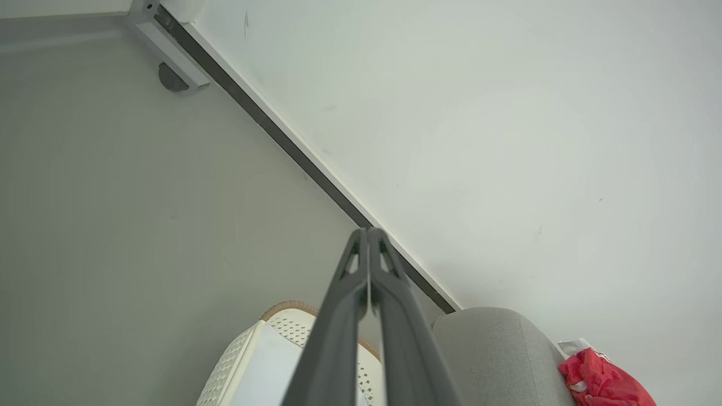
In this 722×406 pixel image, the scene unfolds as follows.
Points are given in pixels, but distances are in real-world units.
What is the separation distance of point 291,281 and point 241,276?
0.119 metres

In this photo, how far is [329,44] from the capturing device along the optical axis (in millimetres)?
622

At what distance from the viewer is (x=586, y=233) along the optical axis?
2.443 ft

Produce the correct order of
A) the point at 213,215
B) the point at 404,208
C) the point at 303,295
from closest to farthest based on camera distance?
the point at 213,215 < the point at 303,295 < the point at 404,208

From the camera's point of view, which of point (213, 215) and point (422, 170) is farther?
point (422, 170)

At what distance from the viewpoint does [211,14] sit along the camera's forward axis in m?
0.638

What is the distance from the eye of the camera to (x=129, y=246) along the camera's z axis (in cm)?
42.2

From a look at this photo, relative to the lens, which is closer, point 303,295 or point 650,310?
point 303,295

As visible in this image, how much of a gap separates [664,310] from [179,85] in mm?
1517

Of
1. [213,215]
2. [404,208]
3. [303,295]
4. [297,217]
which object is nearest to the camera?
[213,215]

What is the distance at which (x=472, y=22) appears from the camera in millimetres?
542

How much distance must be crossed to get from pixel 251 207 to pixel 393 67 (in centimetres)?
45.5

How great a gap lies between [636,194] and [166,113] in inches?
43.92

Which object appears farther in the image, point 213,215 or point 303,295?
point 303,295

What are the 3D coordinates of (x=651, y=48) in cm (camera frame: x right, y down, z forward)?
(55.9, -32.4, 49.4)

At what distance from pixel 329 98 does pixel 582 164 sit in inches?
25.16

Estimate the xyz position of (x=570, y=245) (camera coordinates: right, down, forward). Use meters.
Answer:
(0.600, 0.088, 0.776)

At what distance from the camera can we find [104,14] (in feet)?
1.557

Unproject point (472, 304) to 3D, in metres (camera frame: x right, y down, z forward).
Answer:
(0.408, 0.331, 1.010)

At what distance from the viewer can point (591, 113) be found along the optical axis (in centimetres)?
58.3

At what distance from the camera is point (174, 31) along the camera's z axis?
2.139ft

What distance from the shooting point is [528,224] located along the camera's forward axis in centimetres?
77.1

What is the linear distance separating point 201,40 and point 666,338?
170.2 centimetres
